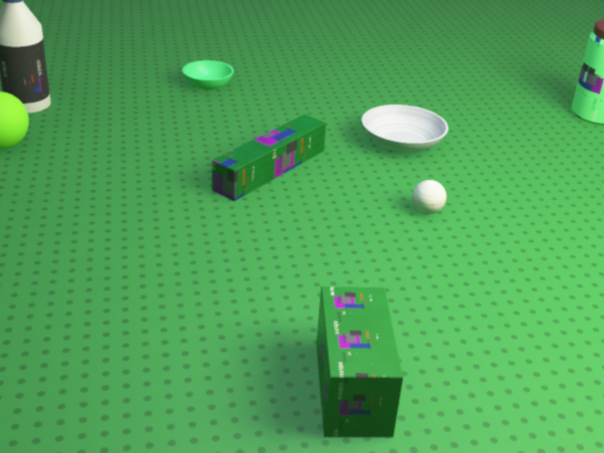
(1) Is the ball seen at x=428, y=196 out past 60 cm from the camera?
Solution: Yes
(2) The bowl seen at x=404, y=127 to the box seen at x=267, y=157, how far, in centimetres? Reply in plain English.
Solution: The distance of the bowl seen at x=404, y=127 from the box seen at x=267, y=157 is about 26.8 cm.
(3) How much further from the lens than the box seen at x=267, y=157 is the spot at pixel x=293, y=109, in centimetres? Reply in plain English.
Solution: The depth of the spot at pixel x=293, y=109 minus the depth of the box seen at x=267, y=157 comes out to 22.0 cm.
